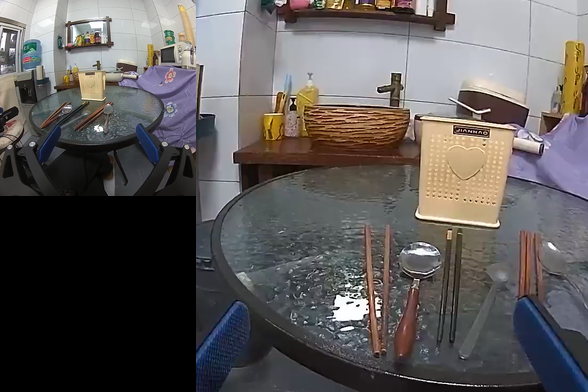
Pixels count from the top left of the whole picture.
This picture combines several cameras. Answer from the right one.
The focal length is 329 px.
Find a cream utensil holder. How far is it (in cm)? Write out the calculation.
Position in the image: (462, 171)
Edge pixels: (419, 167), (506, 176)
Span in the image = √((506 - 419)² + (176 - 167)²) = 87 px
Actual span ≈ 13.2 cm
Depth = focal length · actual span / span in the image = 329 · 13.2 / 87 = 49.9 cm
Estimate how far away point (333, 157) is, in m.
1.013
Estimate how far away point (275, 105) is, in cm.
134.6
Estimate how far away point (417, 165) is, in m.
1.032
